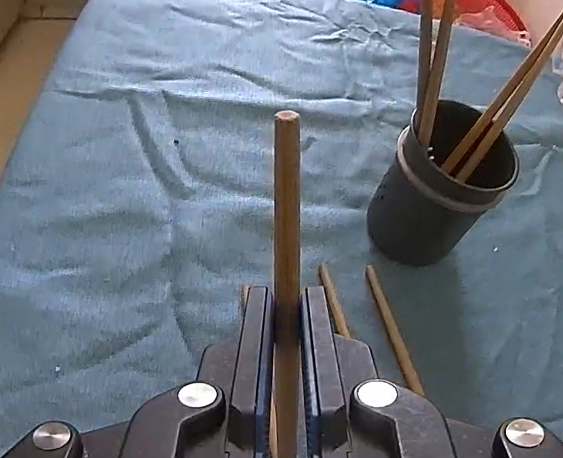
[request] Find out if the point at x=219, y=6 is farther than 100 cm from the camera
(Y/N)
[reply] N
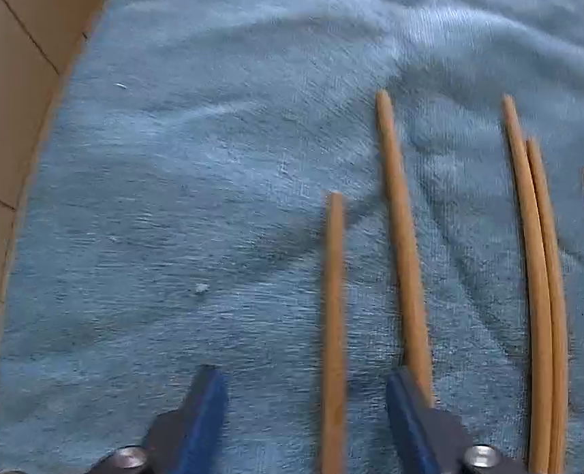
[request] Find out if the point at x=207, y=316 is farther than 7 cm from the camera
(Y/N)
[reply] Y
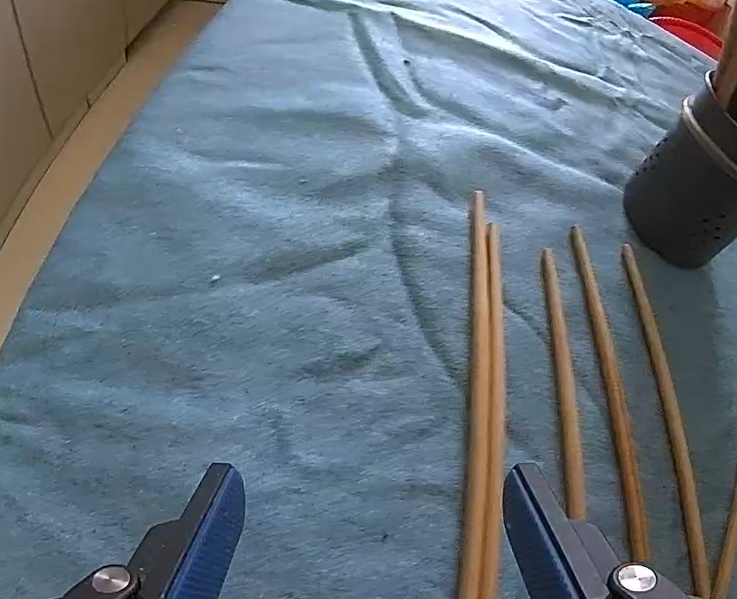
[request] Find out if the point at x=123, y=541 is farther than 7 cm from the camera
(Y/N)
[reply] Y
